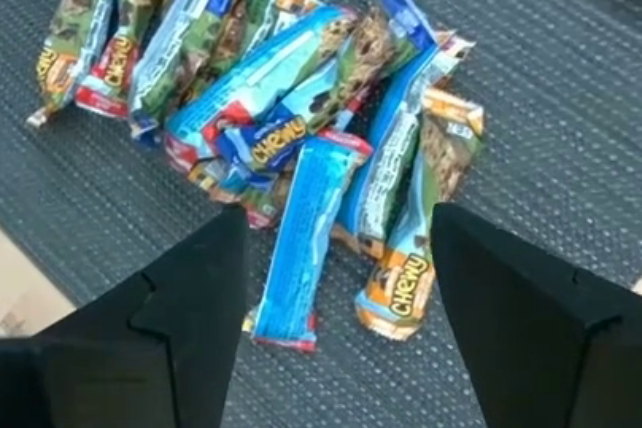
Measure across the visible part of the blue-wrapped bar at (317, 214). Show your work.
True size ≈ 11.7 cm
Edge pixels: (281, 341), (341, 133)
Size in pixels = √((341 - 281)² + (341 - 133)²) = 216 px
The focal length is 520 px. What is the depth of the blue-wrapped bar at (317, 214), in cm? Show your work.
Depth = focal length × true size / size in pixels = 520 × 11.7 / 216 = 28.2 cm
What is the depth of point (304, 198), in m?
0.271
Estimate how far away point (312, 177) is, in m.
0.271
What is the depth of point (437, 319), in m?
0.286
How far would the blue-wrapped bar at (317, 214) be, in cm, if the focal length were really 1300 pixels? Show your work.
Depth = focal length × true size / size in pixels = 1300 × 11.7 / 216 = 70.4 cm
